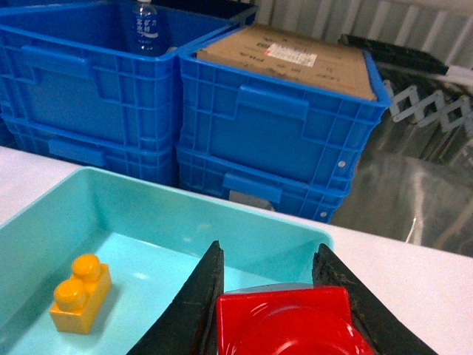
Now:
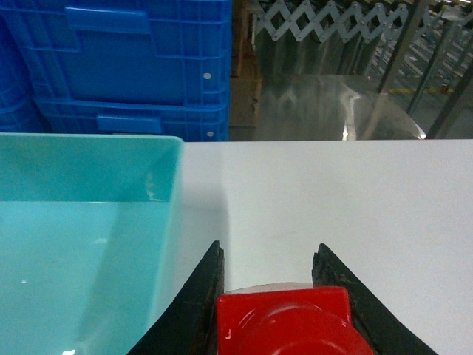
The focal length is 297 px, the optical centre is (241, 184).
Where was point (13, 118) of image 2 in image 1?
[156, 162]
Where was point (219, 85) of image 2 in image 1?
[349, 174]
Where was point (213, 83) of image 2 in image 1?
[344, 171]
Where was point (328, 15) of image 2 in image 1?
[432, 103]
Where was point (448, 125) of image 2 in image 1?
out of view
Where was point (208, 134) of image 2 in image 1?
[321, 214]
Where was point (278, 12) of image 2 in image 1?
hidden
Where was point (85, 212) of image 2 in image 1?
hidden
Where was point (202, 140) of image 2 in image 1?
[313, 218]
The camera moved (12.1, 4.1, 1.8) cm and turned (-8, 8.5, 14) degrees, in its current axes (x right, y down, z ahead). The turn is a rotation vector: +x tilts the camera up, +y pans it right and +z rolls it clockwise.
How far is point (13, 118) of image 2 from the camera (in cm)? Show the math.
Match in image 1: (156, 162)
Lens distortion: small
Without the rotation = (156, 162) rotated by (8, -8.5, -14) degrees = (96, 146)
Disparity in x = 96 - 13 = 83 px
Pixels from centre = 96 - 241 = -145 px
Depth = (focal length * move right - pixels from centre * move ahead) / disparity = (297 * 12.1 - (-145) * 1.8) / 83 = (3593.7 - (-261)) / 83 = 3854.7 / 83 = 46.4 cm
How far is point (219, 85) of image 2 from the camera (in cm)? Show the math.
Match in image 1: (349, 174)
Lens distortion: small
Without the rotation = (349, 174) rotated by (8, -8.5, -14) degrees = (293, 113)
Disparity in x = 293 - 219 = 74 px
Pixels from centre = 293 - 241 = 52 px
Depth = (focal length * move right - pixels from centre * move ahead) / disparity = (297 * 12.1 - 52 * 1.8) / 74 = (3593.7 - 93.6) / 74 = 3500.1 / 74 = 47.3 cm
